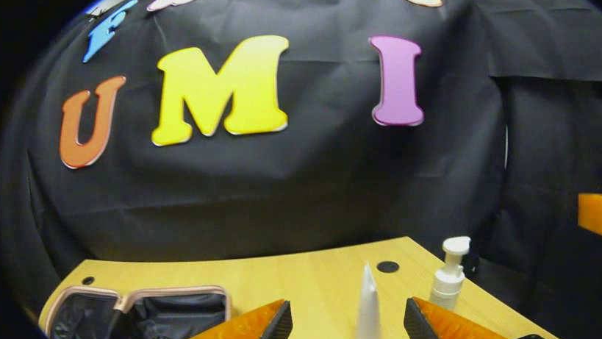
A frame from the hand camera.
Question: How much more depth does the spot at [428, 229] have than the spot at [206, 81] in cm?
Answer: 11.1 centimetres.

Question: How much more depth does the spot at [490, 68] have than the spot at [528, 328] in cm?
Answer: 39.8 centimetres.

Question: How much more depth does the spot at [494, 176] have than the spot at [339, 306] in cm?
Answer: 22.9 centimetres.

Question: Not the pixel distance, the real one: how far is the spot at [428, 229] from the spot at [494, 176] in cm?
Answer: 29.7 centimetres.

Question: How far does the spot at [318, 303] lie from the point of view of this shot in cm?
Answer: 34.6 centimetres.

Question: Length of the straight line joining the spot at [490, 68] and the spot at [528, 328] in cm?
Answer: 86.9 centimetres.

